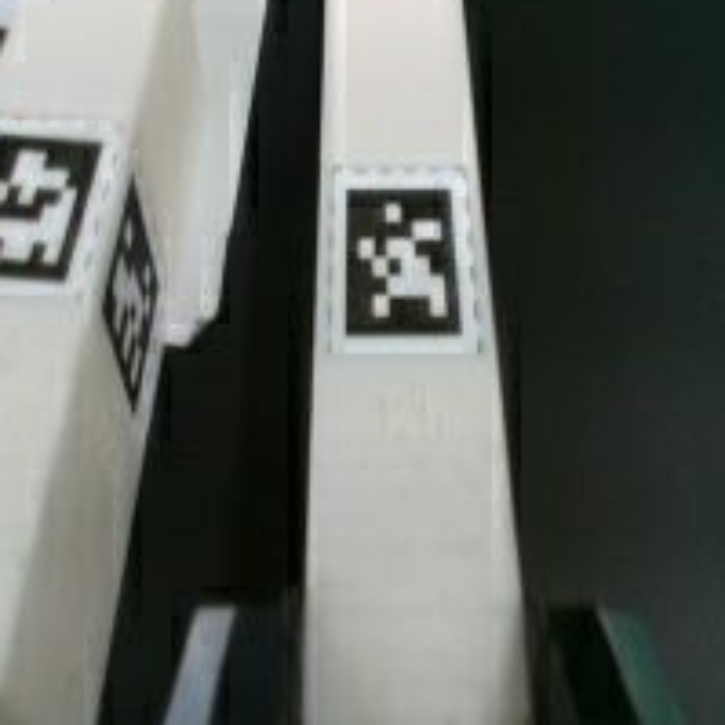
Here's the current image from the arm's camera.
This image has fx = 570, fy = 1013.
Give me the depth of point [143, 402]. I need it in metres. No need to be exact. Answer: Approx. 0.12 m
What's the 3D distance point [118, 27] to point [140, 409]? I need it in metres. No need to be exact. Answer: Approx. 0.04 m
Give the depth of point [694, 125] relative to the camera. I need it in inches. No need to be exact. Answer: Approx. 6 in
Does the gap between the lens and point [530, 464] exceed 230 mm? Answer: No
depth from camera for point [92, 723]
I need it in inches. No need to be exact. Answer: Approx. 4 in
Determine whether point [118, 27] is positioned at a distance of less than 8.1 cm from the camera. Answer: No
